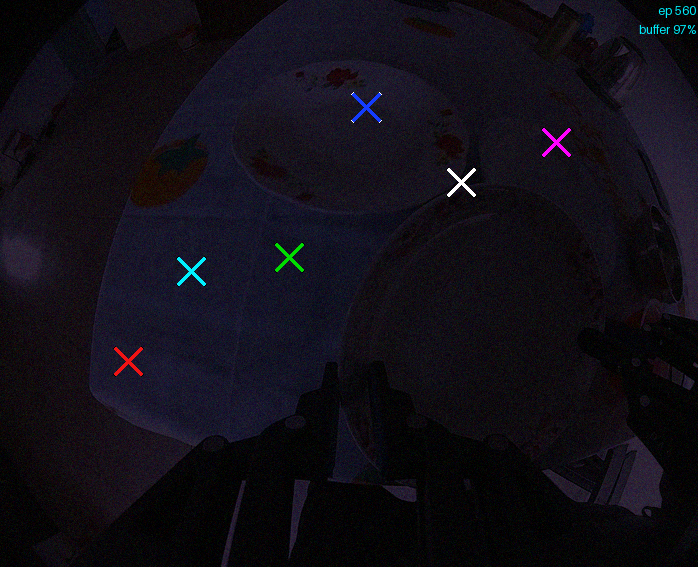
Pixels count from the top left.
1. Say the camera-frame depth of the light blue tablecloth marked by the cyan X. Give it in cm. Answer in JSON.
{"result_cm": 16.7}
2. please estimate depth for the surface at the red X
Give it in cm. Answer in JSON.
{"result_cm": 15.2}
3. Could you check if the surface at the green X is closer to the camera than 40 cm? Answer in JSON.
{"result": true}
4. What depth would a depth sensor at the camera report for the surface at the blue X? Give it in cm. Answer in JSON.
{"result_cm": 19.5}
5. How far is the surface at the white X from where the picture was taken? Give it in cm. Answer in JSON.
{"result_cm": 18.8}
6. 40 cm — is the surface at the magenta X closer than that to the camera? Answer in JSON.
{"result": true}
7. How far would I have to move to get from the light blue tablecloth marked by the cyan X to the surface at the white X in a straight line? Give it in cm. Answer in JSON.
{"result_cm": 21.6}
